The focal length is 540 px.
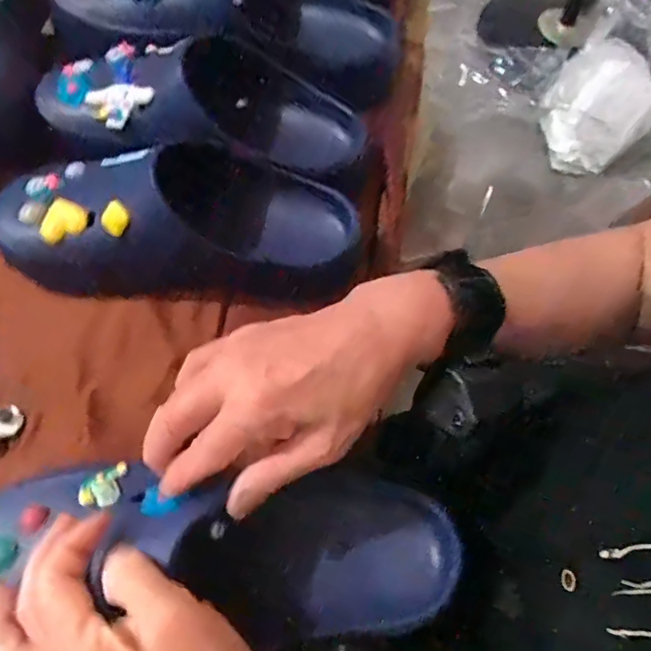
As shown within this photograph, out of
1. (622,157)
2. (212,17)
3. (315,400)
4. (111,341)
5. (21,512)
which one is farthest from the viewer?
(622,157)

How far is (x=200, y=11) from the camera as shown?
46.6 cm

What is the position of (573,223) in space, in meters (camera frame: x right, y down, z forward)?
(0.546, -0.210, 1.250)

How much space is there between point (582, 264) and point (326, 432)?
19.2 cm

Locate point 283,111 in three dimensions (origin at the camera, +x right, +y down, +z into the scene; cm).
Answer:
(-3.4, -16.8, 48.1)

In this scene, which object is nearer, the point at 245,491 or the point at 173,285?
the point at 245,491

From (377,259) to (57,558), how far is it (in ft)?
1.008

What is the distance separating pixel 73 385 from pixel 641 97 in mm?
1211

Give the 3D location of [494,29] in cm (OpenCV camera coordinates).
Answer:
(46.0, -77.9, 163.9)

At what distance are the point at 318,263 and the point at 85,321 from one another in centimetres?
18.1

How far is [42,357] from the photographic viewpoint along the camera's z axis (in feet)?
1.306

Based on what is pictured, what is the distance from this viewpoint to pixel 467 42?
1366mm

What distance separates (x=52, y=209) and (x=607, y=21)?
4.050 feet

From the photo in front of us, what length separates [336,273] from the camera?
44.4 centimetres

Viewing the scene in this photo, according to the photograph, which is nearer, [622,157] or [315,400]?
[315,400]

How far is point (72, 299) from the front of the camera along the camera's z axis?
1.372 ft

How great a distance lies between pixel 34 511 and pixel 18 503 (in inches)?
0.83

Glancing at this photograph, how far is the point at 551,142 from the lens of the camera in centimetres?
123.9

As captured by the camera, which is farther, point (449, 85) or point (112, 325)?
point (449, 85)

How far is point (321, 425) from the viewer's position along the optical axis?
25.5 centimetres

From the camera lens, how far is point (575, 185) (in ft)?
4.059

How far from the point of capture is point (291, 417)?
0.817 ft

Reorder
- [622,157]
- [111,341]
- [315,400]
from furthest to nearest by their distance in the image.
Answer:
[622,157], [111,341], [315,400]
